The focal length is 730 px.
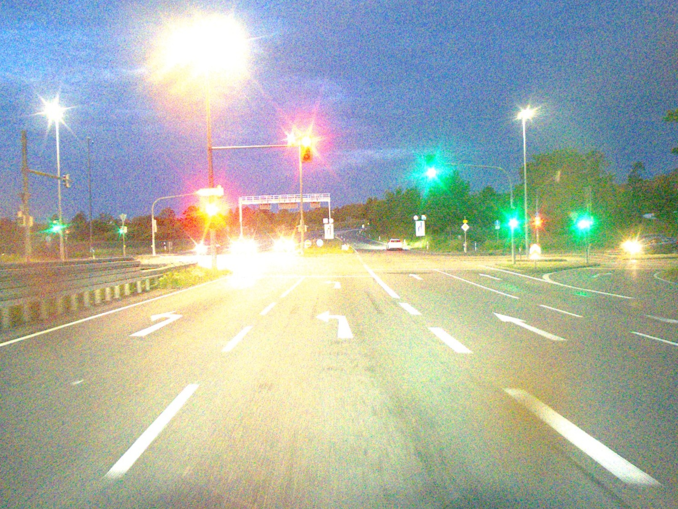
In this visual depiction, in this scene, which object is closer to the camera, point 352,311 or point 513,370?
point 513,370

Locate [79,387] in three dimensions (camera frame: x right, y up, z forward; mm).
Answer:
(-2800, -1368, 7875)

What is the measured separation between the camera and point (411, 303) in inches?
777

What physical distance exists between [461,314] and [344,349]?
250 inches

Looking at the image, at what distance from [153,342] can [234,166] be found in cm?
2710

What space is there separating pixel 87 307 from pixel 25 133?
30.2 metres

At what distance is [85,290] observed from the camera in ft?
56.9

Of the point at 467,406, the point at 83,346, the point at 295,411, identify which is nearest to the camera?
the point at 295,411

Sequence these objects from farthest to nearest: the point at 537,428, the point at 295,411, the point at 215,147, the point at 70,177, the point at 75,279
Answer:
the point at 70,177 → the point at 215,147 → the point at 75,279 → the point at 295,411 → the point at 537,428

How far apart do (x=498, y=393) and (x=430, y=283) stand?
22.2m

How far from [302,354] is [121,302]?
450 inches

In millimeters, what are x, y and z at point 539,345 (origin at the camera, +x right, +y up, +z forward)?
(3183, -1376, 11625)

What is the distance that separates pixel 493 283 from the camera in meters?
29.1

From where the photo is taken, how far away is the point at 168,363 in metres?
9.63

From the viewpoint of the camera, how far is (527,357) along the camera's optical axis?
1049cm

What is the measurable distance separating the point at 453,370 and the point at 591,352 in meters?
2.87

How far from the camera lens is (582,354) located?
1067cm

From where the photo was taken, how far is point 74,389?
25.5 feet

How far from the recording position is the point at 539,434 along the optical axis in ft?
19.8

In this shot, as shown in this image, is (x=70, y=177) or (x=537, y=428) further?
(x=70, y=177)

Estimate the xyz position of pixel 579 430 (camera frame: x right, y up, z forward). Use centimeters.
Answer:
(205, -143, 624)

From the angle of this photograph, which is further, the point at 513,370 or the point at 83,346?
the point at 83,346

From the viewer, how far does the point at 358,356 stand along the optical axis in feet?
34.0
